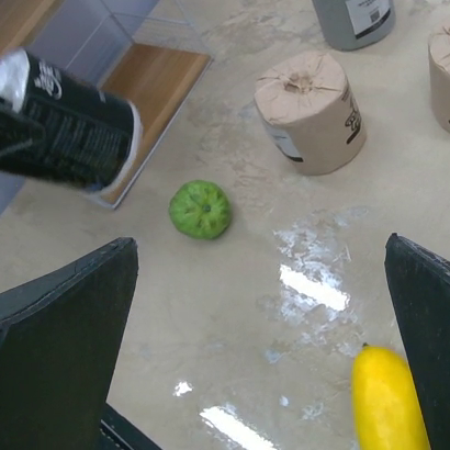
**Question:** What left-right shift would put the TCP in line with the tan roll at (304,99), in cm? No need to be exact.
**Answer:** 5 to the right

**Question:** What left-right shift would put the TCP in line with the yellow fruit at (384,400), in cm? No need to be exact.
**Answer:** 10 to the right

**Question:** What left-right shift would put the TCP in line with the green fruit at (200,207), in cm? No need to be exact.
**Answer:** 7 to the left

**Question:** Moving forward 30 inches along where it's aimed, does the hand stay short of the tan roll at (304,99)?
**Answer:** no

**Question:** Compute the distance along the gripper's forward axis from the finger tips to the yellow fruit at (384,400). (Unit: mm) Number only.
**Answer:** 15

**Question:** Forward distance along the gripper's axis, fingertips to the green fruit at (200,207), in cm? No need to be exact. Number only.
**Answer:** 23

